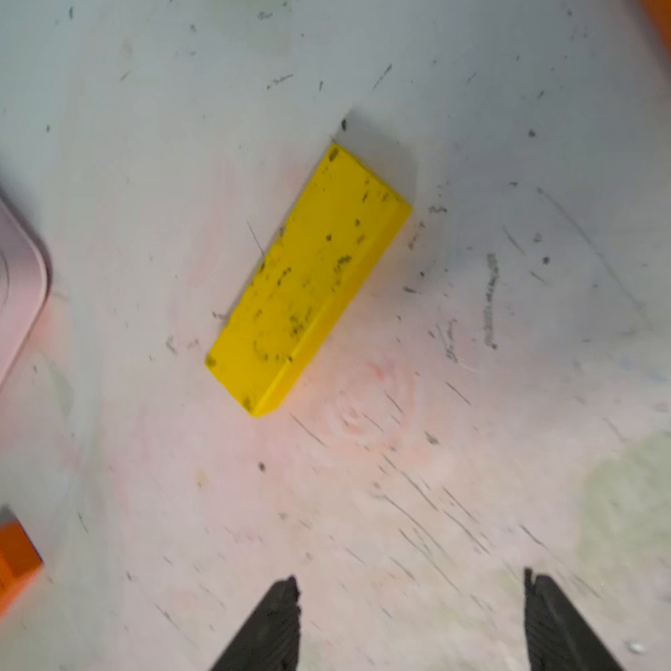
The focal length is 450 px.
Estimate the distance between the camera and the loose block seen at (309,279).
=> 15.2 centimeters
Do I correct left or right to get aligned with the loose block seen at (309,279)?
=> left
